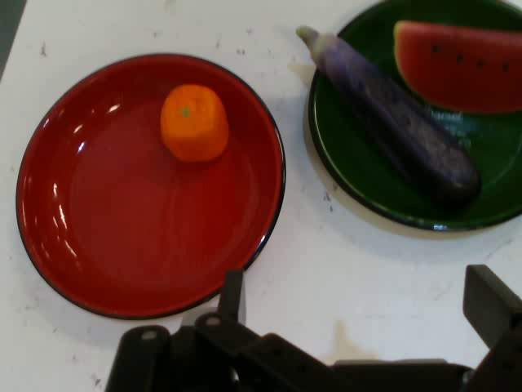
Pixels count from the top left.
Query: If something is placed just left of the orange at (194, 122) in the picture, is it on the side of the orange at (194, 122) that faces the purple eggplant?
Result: no
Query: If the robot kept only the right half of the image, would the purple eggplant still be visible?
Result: yes
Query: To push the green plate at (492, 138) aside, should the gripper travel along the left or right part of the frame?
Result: right
